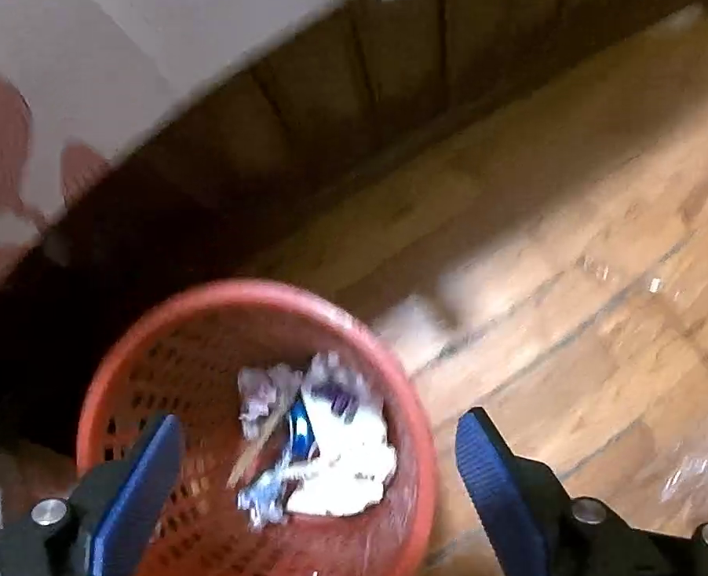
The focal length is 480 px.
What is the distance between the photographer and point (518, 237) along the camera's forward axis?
553 mm

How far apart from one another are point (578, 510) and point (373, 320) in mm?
489

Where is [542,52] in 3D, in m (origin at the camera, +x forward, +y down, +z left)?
(0.493, -0.277, -0.228)

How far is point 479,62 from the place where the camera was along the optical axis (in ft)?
1.467

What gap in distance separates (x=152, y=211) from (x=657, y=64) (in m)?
0.711

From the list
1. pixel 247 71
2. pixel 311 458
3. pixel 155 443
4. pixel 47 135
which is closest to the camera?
pixel 155 443

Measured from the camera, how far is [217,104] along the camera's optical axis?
29.8cm

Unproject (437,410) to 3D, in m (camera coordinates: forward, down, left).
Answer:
(0.530, 0.138, -0.096)

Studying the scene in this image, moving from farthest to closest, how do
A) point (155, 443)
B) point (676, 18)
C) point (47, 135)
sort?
1. point (676, 18)
2. point (47, 135)
3. point (155, 443)

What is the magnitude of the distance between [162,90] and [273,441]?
0.397 m

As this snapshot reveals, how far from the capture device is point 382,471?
479 mm

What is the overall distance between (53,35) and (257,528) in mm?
468

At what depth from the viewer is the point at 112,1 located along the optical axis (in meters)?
0.167

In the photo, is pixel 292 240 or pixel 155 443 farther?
pixel 292 240

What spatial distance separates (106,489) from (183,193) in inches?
12.94

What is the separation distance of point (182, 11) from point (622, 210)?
0.544 metres

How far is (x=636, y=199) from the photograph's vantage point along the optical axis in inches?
21.13

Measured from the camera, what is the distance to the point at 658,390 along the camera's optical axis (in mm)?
487

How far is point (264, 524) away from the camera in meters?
0.461

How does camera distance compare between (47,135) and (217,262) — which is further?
(217,262)

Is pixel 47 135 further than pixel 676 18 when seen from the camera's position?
No

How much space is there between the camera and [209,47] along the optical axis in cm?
21.7

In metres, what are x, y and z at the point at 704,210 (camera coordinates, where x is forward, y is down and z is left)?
(0.517, -0.103, -0.473)
